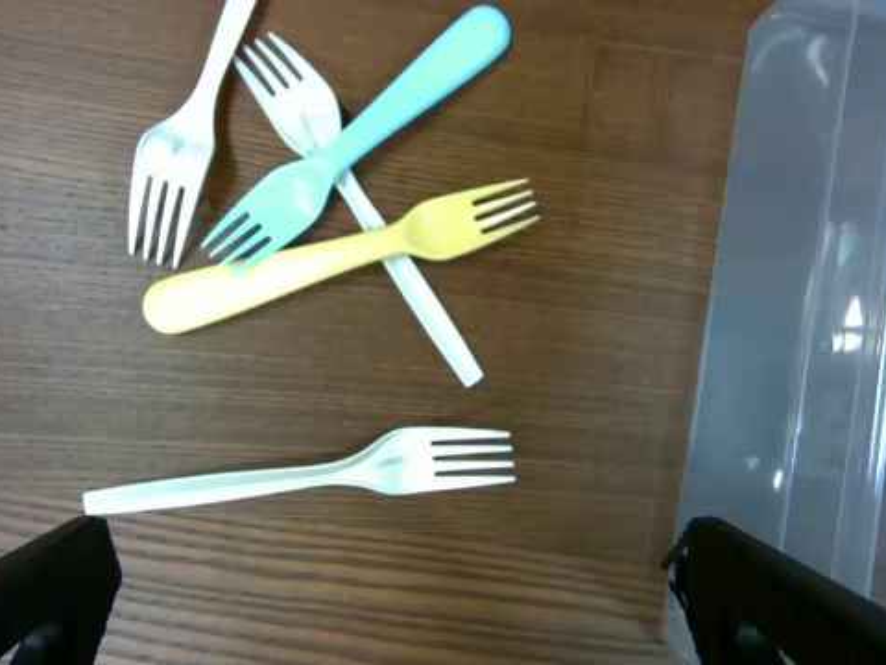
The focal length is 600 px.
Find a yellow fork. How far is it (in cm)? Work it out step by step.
Pixel: (445, 229)
Edge pixels: (147, 316), (534, 201)
Apparent size = √((534 - 147)² + (316 - 201)²) = 404 px
True size ≈ 16.4 cm
Distance = focal length · true size / apparent size = 600 · 16.4 / 404 = 24.4 cm
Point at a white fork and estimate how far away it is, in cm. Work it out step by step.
Pixel: (399, 468)
Edge pixels: (86, 493), (510, 450)
Apparent size = √((510 - 86)² + (493 - 450)²) = 426 px
True size ≈ 16.9 cm
Distance = focal length · true size / apparent size = 600 · 16.9 / 426 = 23.8 cm
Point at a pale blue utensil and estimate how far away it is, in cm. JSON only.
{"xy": [277, 211], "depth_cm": 23.1}
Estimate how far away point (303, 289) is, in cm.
24.3
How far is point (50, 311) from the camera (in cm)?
23.3
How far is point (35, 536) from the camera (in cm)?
22.9
